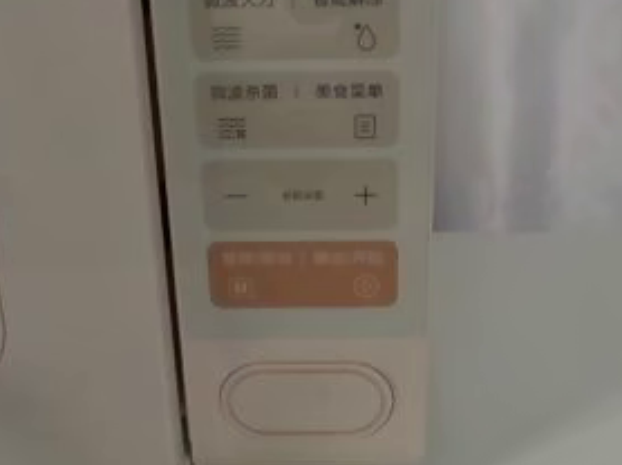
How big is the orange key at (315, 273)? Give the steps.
Physical size ≈ 5.8 cm
Endpoints: (209, 273), (397, 273)
Apparent size = 397 - 209 = 188 px
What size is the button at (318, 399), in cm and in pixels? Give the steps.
Physical size ≈ 5.7 cm
Endpoints: (220, 399), (392, 399)
Apparent size = 392 - 220 = 172 px
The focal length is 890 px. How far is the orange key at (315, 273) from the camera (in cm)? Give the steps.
Depth = focal length · physical size / apparent size = 890 · 5.8 / 188 = 27.5 cm
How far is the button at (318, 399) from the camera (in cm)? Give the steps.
Depth = focal length · physical size / apparent size = 890 · 5.7 / 172 = 29.5 cm
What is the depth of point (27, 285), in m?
0.277
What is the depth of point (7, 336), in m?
0.284
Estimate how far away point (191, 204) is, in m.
0.264
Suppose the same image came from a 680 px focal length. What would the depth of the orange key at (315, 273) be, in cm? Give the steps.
Depth = focal length · physical size / apparent size = 680 · 5.8 / 188 = 21.0 cm
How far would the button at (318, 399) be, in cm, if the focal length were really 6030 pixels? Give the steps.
Depth = focal length · physical size / apparent size = 6030 · 5.7 / 172 = 199.8 cm
